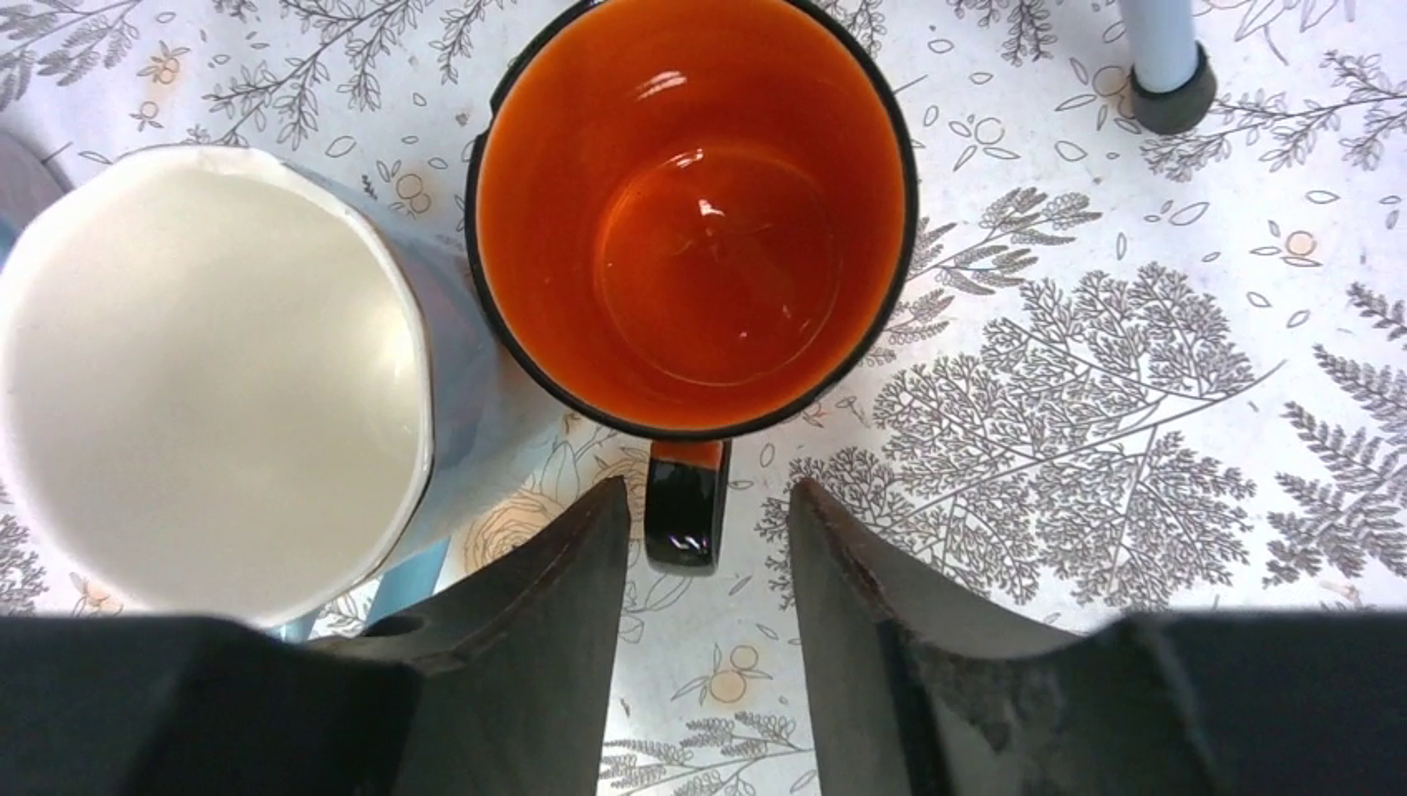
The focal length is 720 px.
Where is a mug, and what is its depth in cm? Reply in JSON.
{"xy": [691, 208], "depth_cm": 21.5}
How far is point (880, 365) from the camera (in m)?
0.218
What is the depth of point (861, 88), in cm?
13.7
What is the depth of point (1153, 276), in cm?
20.9
